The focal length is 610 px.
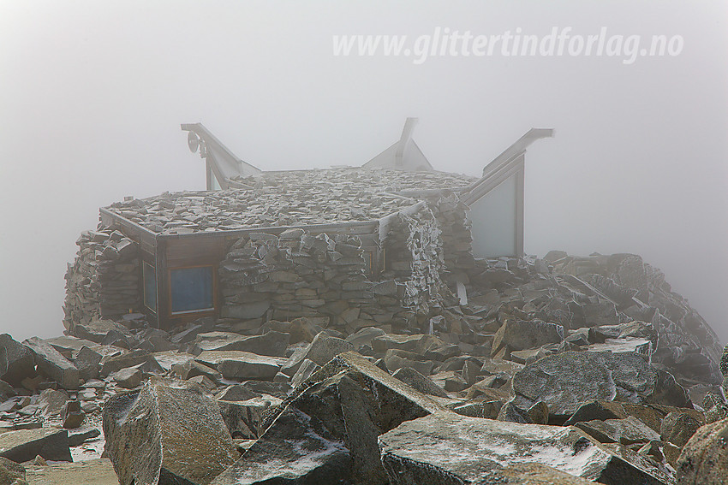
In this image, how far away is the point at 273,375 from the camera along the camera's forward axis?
221 inches

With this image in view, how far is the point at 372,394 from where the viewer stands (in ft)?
8.18

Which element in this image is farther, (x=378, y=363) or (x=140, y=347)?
(x=140, y=347)

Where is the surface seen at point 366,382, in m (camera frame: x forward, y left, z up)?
(2.51, -0.01, -0.58)

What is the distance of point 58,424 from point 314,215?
8274 mm

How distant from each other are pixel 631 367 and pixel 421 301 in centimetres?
818

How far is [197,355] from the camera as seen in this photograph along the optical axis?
7043 millimetres

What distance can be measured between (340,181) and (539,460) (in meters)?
15.7

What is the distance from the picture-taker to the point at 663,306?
21.0m

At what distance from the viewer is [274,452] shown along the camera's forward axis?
238 cm

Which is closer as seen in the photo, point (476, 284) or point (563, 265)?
point (476, 284)

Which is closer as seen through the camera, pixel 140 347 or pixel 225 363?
pixel 225 363

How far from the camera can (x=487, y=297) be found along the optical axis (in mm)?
15562

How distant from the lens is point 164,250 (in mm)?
9961

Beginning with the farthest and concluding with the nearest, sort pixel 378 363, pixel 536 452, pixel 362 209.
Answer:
pixel 362 209
pixel 378 363
pixel 536 452

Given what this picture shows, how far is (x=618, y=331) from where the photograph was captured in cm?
725

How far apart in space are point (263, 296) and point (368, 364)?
7851 mm

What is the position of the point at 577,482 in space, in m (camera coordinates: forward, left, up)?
(1.69, -0.59, -0.67)

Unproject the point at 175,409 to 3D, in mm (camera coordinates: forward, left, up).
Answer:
(2764, 855, -756)

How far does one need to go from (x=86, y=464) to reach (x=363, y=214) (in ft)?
31.0

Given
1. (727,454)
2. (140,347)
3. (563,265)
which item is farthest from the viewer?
(563,265)

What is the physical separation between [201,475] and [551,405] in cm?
188

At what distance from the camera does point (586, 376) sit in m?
3.64
